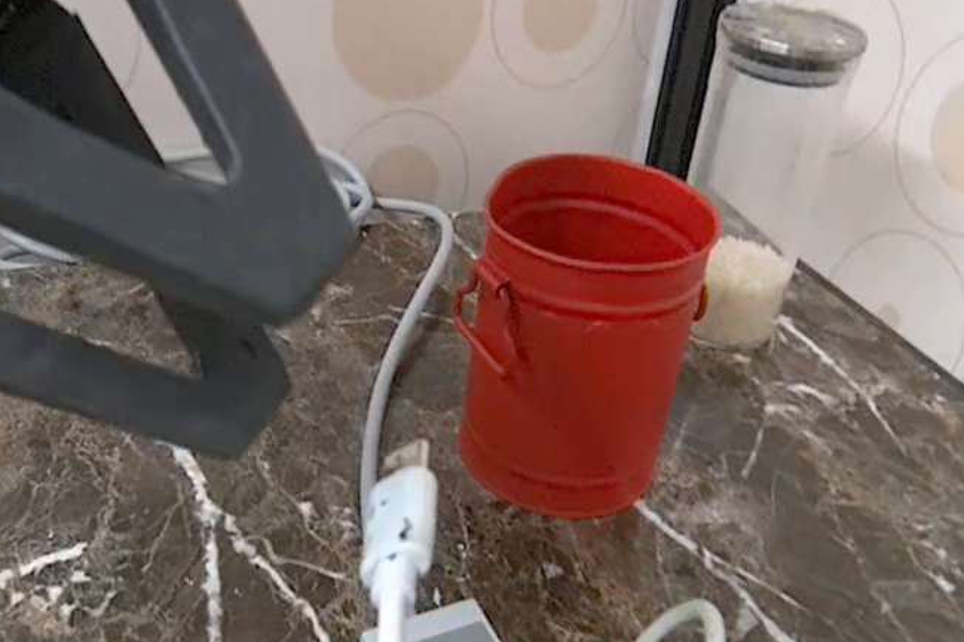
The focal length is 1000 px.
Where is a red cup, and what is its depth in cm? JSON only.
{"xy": [583, 335], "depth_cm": 37.8}
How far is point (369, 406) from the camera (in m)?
0.47
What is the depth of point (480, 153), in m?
0.72
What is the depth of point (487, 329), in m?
0.40
